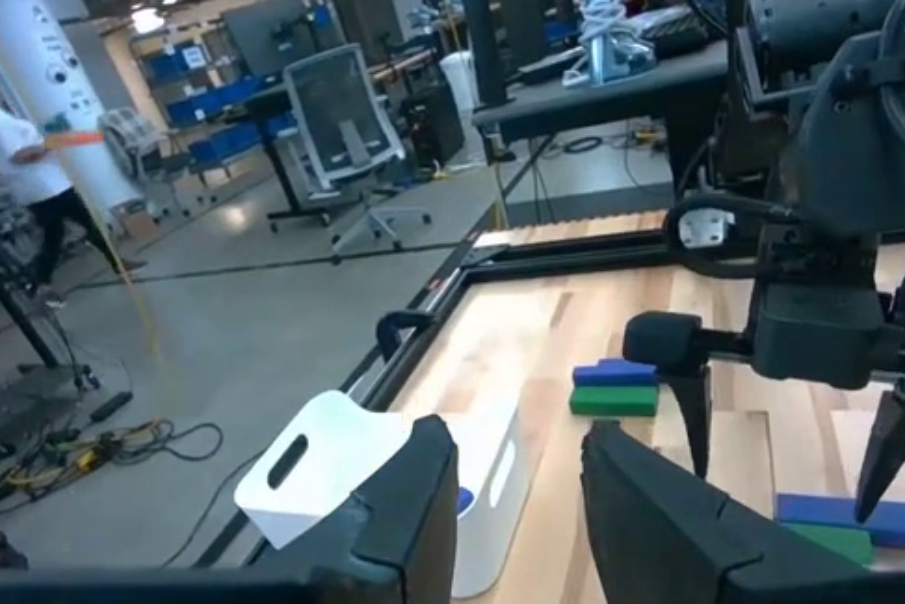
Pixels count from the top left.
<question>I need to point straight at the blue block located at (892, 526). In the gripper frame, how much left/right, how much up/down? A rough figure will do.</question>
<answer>24 cm right; 17 cm down</answer>
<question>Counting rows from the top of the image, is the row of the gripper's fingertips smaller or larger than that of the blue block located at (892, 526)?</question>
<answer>smaller</answer>
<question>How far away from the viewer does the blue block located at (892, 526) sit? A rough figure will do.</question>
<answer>35 cm</answer>
